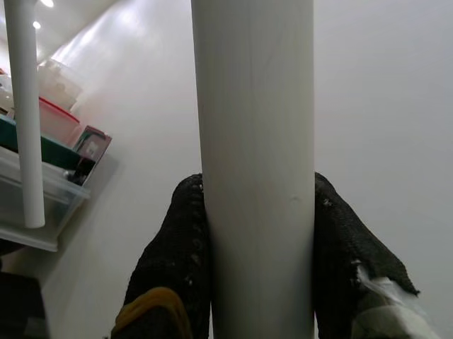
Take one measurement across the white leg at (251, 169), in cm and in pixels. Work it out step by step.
Actual size ~ 2.7 cm
Edges: (202, 169), (313, 169)
Apparent size = 313 - 202 = 111 px
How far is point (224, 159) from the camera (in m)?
0.065
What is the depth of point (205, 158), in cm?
7.0
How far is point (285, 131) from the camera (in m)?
0.062
